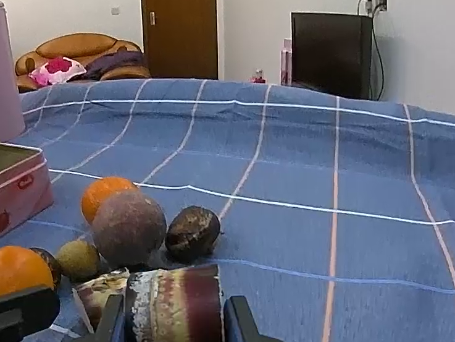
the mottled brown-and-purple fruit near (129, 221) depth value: 22.0cm
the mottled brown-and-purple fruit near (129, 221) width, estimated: 4.2cm
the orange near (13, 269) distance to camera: 14.6cm
